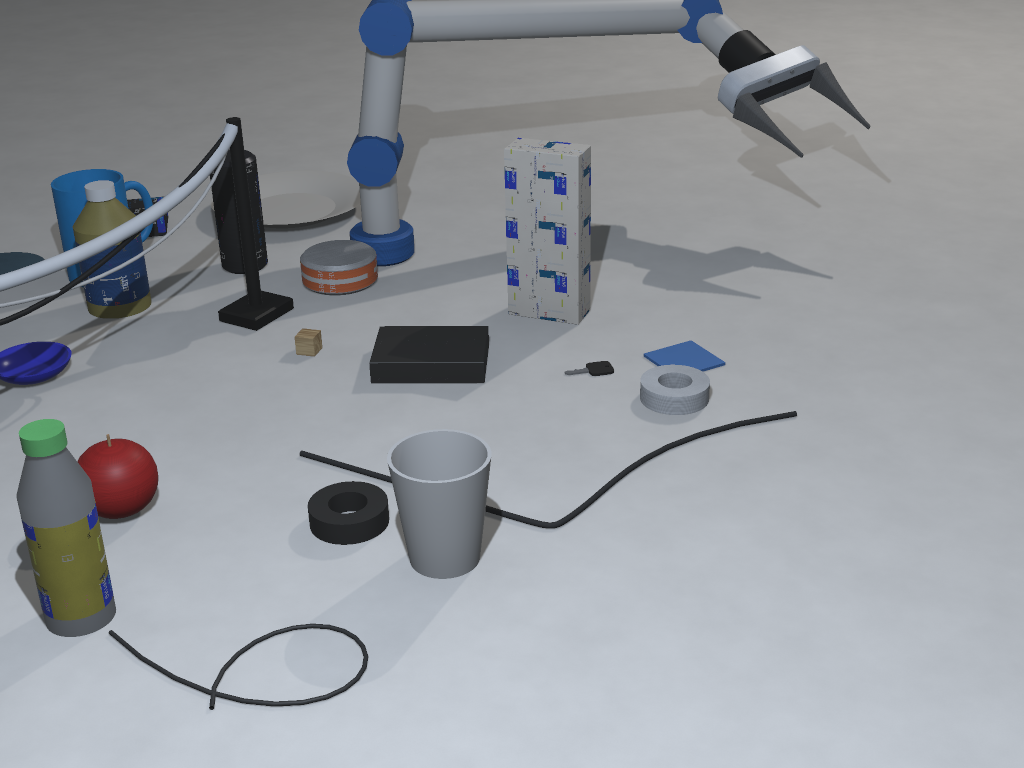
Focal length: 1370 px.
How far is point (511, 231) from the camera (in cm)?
140.7
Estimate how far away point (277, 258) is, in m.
1.606
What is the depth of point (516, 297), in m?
1.440
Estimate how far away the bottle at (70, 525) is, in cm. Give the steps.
Physical span ≈ 5.0 cm
Endpoints: (25, 534), (98, 520)
Apparent span = √((98 - 25)² + (534 - 520)²) = 74 px
Distance from the camera = focal length · physical span / apparent span = 1370 · 5.0 / 74 = 92.6 cm
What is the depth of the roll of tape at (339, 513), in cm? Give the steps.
Physical span ≈ 6.4 cm
Endpoints: (308, 513), (388, 513)
Apparent span = 388 - 308 = 80 px
Distance from the camera = focal length · physical span / apparent span = 1370 · 6.4 / 80 = 109.6 cm
